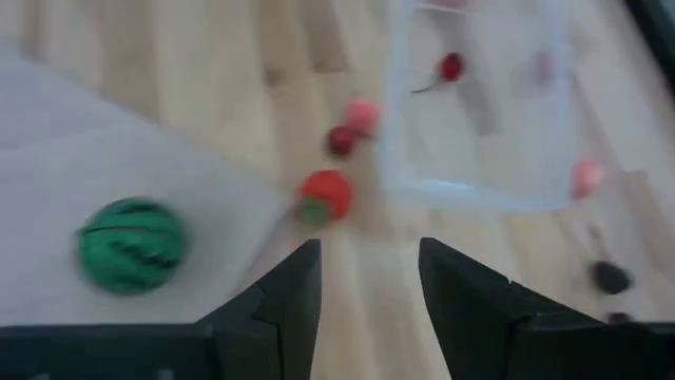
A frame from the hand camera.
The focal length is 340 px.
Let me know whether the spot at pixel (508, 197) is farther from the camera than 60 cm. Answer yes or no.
No.
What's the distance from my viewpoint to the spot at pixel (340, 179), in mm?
252 mm.
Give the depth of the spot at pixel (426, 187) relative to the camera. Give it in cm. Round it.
29 cm.
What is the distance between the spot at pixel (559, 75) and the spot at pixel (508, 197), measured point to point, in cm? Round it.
15 cm.
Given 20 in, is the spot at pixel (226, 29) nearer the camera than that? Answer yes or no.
Yes.
